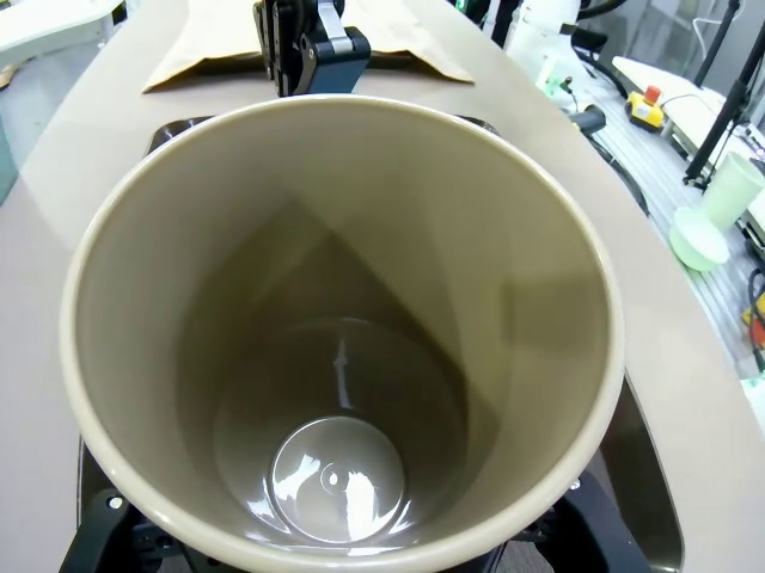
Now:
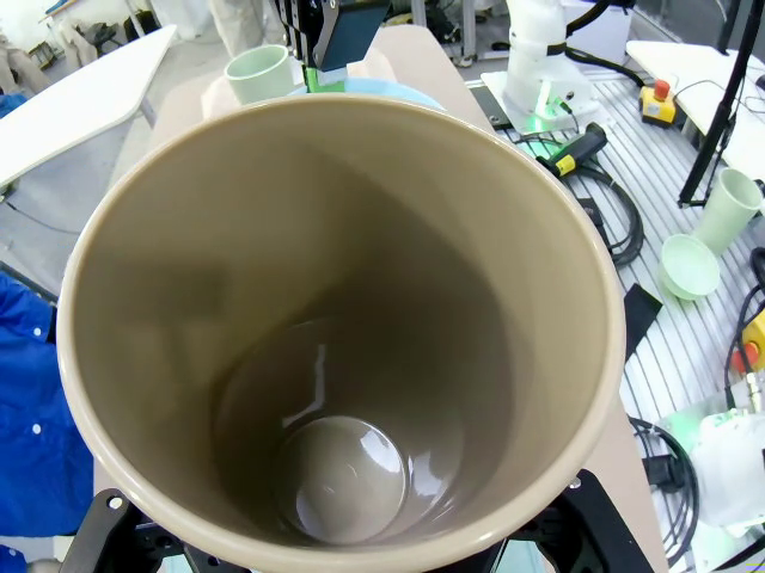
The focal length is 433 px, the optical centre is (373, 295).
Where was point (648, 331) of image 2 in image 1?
hidden
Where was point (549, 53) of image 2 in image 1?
[561, 30]
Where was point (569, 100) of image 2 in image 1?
[567, 84]
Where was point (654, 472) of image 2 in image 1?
hidden
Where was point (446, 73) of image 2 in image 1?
[461, 21]
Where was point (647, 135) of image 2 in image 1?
[635, 133]
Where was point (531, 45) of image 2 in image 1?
[543, 20]
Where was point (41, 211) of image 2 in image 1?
out of view
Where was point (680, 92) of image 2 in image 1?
[667, 102]
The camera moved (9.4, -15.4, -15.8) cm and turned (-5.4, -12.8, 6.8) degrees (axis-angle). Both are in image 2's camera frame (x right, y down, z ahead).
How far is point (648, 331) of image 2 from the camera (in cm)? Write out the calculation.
Same point in image 1: hidden, so can't triangulate
Depth ~ 55.6 cm
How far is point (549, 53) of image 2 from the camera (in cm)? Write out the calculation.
Same point in image 1: (561, 30)
Lens distortion: too large to triangulate
Depth ~ 68.9 cm
